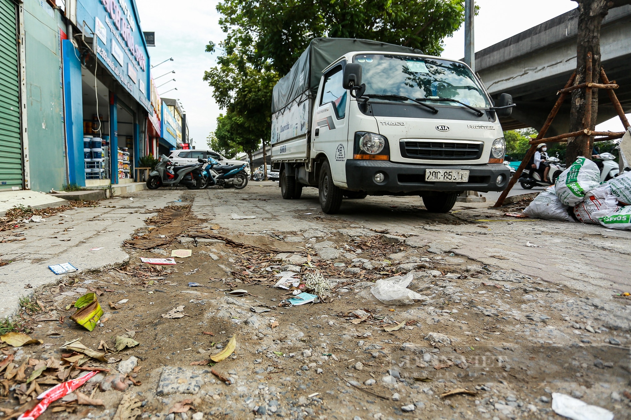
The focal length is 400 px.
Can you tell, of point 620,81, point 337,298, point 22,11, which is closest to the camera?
point 337,298

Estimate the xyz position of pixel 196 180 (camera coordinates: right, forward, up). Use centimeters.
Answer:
(-411, 1384, 102)

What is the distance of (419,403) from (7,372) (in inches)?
59.0

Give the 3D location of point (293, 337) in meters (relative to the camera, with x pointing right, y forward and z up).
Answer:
(-0.11, 1.89, -0.61)

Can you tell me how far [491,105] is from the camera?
527 centimetres

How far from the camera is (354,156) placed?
15.6 feet

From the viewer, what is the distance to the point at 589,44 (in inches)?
229

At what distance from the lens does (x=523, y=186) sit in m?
13.1

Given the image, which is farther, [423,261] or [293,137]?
[293,137]

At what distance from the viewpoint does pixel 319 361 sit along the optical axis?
5.50ft

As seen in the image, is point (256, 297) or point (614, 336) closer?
point (614, 336)

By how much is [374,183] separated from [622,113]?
3.57m

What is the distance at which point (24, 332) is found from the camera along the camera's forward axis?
179 cm

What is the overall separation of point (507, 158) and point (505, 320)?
27.3 m

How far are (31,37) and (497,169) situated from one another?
8010mm

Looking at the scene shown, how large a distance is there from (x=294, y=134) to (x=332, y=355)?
20.0 ft

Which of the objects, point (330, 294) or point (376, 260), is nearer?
point (330, 294)

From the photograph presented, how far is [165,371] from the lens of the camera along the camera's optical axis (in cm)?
155

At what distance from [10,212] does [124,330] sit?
4.48m

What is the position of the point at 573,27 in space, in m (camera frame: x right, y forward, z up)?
(8.51, 13.20, 6.04)

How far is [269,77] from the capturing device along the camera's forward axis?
1798 centimetres

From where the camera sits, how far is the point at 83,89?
39.2ft

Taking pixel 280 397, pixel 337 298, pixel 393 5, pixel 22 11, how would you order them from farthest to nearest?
pixel 393 5
pixel 22 11
pixel 337 298
pixel 280 397
